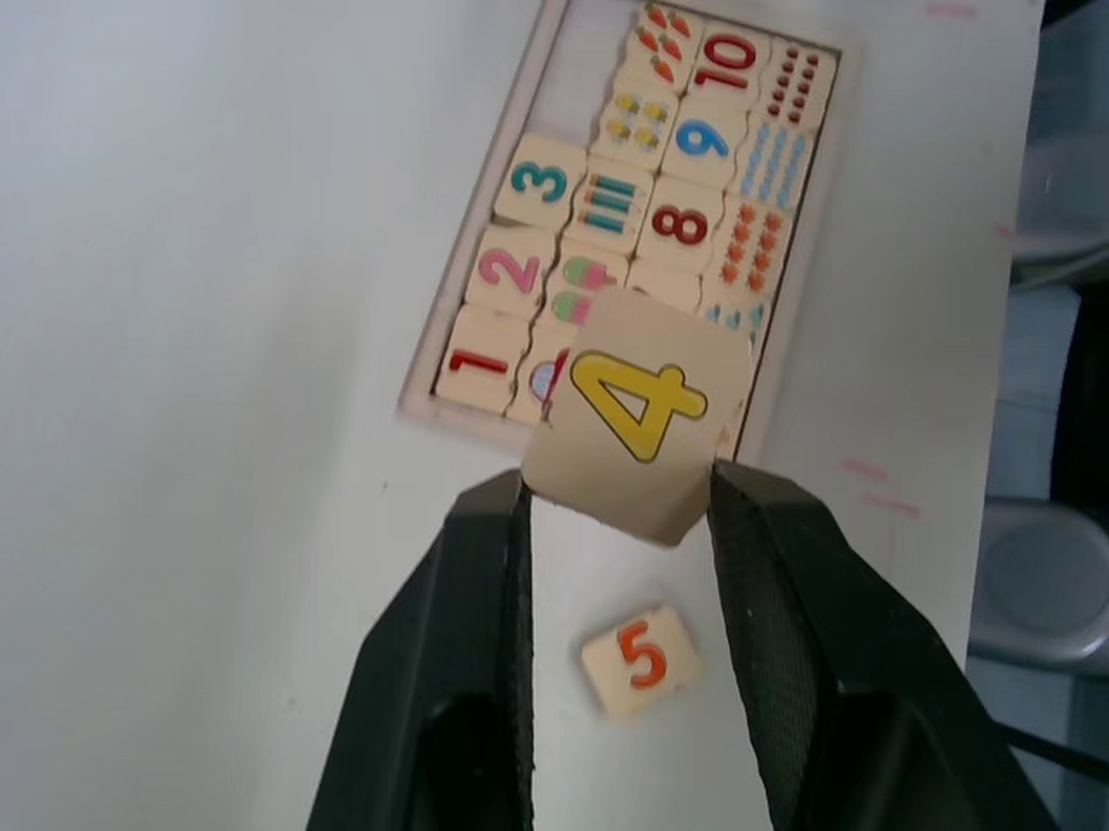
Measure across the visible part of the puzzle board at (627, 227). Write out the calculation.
True span: about 12.8 cm
Edges: (476, 189), (804, 273)
Span in pixels = sqrt((804 - 476)^2 + (273 - 189)^2) = 339 px
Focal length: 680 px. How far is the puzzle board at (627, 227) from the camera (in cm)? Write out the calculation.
Distance from the camera = focal length * true span / span in pixels = 680 * 12.8 / 339 = 25.7 cm
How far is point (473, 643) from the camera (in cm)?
6.2
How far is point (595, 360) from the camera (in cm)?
9.9
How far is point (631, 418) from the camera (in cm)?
9.7
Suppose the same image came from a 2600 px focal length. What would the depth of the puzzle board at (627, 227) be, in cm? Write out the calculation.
Distance from the camera = focal length * true span / span in pixels = 2600 * 12.8 / 339 = 98.2 cm
